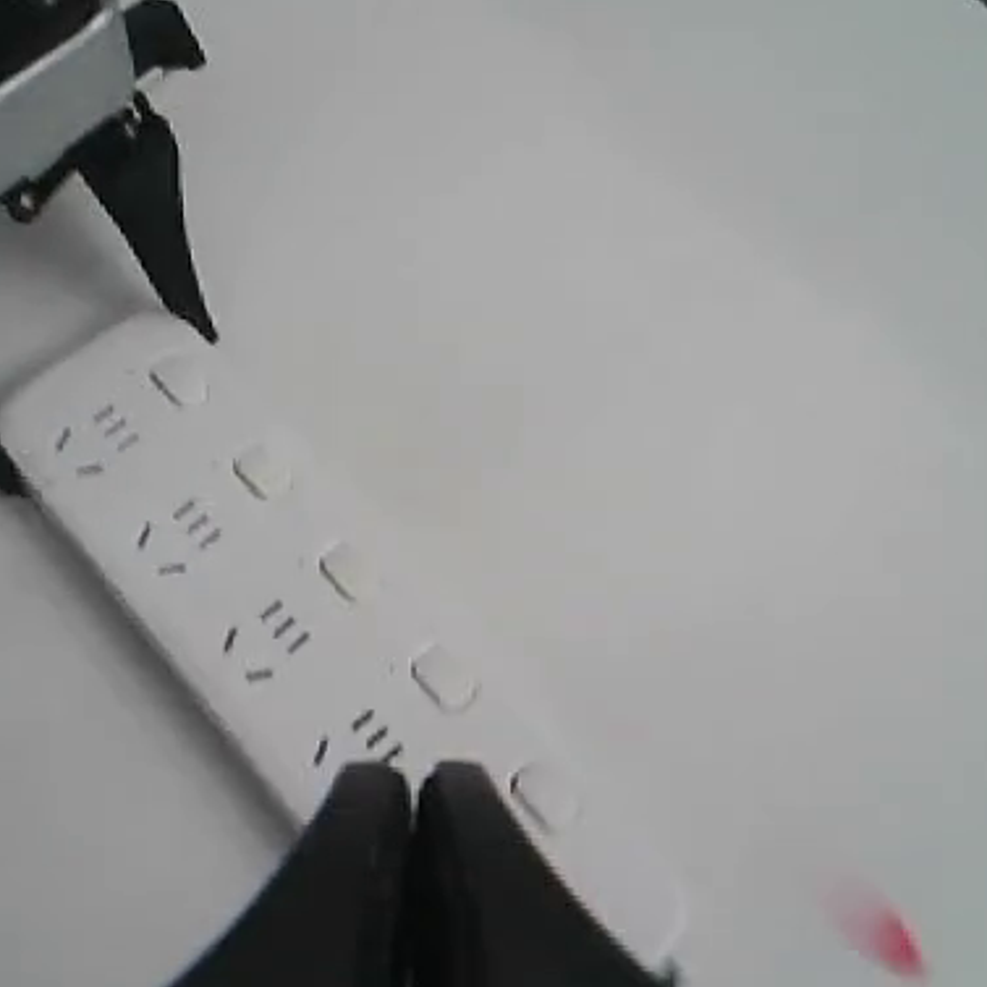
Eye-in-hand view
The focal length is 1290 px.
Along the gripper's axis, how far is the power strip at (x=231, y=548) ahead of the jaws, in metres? 0.257 metres.
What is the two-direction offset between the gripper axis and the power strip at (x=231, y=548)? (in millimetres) Left by 47 millimetres / down by 57 millimetres.
